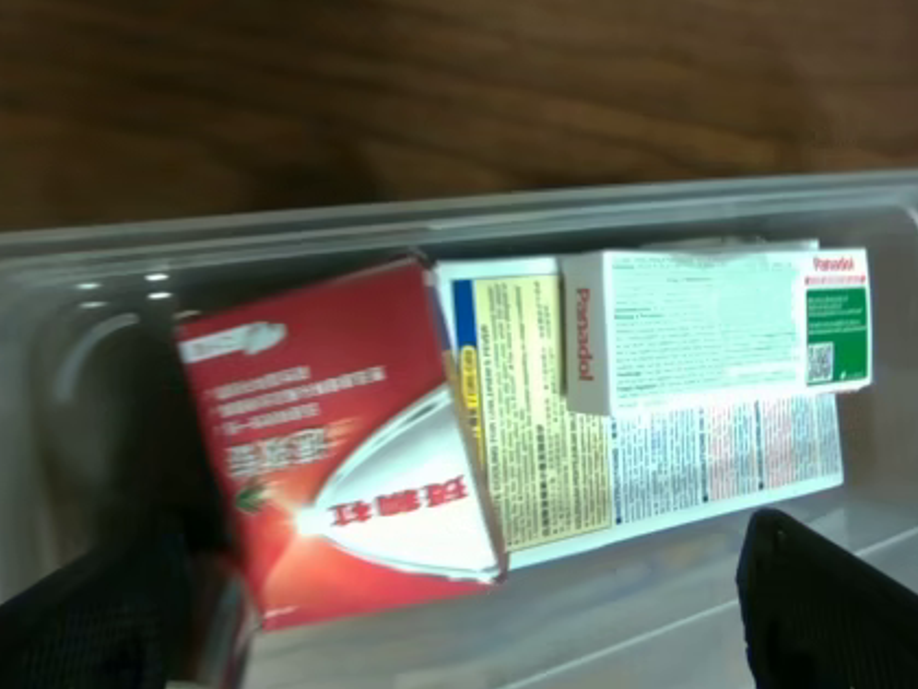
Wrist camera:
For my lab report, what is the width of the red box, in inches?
2.5

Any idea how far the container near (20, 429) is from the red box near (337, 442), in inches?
3.8

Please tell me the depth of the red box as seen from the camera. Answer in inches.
7.1

